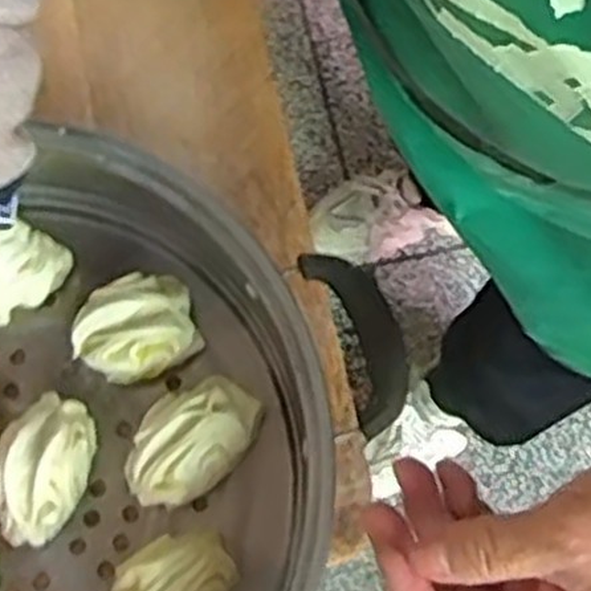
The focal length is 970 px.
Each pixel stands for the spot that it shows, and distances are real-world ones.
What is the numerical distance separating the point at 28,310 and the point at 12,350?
0.072 ft

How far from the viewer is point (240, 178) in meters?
0.52

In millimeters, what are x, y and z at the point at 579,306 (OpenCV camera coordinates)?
(187, 7, 640)

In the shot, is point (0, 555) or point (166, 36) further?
point (166, 36)

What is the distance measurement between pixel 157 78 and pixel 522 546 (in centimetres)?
34.7

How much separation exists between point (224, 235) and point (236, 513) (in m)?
0.16

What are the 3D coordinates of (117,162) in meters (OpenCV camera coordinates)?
(-0.082, -0.061, 0.445)

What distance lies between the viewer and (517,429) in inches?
40.01

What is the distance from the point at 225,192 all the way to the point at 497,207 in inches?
8.09

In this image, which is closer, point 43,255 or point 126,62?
point 43,255

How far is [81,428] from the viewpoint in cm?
45.2

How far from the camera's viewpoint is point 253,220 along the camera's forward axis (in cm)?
51.0

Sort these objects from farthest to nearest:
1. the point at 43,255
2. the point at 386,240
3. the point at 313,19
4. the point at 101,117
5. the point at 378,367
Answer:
the point at 313,19 > the point at 386,240 > the point at 101,117 > the point at 43,255 > the point at 378,367

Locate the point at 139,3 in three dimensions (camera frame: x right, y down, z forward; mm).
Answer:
(-90, -169, 555)

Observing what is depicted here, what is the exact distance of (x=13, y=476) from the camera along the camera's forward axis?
0.43m

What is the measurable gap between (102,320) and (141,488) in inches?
3.17

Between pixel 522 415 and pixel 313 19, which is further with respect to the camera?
pixel 313 19

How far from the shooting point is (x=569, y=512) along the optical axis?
11.98 inches

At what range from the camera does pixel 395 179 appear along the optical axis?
1.26 meters

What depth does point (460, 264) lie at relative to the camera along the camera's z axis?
1332 millimetres

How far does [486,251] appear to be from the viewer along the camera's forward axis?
65.8 cm

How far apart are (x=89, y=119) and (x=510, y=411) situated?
0.58 meters

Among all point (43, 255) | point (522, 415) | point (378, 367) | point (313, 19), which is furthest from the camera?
point (313, 19)
